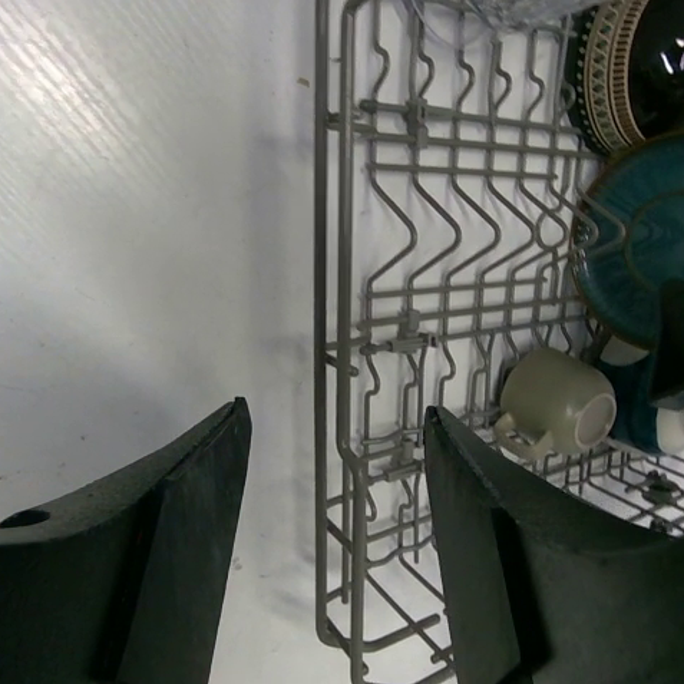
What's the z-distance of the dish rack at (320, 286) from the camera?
30.7 cm
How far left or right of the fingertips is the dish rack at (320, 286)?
left by 1.6 cm
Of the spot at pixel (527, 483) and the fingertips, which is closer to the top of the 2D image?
the fingertips
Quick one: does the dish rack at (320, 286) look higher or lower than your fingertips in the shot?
higher
